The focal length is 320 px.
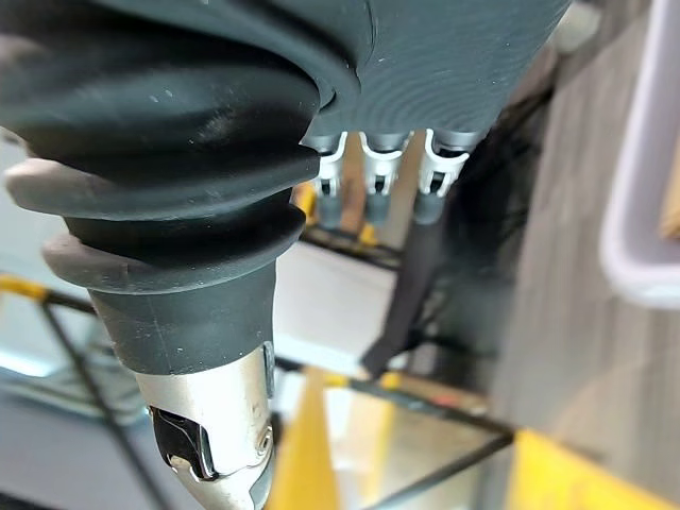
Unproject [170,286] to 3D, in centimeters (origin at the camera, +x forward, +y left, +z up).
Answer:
(5.5, 2.7, -0.3)

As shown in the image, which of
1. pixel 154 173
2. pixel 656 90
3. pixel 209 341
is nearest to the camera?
pixel 154 173

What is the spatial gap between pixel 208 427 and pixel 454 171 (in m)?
0.14

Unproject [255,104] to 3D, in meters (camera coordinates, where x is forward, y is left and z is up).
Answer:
(0.053, 0.012, 0.026)

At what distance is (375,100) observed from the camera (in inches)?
3.38

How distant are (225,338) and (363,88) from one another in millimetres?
68

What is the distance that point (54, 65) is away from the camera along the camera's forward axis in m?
0.04

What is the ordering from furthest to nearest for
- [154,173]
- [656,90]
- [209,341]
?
[656,90], [209,341], [154,173]

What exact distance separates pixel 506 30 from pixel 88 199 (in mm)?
83

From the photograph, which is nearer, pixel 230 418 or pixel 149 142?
pixel 149 142

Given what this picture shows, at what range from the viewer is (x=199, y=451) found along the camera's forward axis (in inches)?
3.18

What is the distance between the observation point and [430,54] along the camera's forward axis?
7.0cm

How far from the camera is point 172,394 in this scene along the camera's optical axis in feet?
0.24

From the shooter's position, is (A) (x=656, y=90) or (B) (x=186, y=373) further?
(A) (x=656, y=90)

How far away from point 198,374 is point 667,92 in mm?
369

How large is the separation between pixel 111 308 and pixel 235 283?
0.02 metres

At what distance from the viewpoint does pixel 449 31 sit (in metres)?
0.06

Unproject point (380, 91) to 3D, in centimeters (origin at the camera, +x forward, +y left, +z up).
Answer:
(8.2, -1.3, 4.4)

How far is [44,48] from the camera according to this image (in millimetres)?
40

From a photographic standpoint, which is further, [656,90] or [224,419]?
[656,90]

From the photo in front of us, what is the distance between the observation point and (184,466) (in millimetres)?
82

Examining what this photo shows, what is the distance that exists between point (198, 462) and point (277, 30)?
9.6cm

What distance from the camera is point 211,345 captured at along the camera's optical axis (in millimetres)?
70
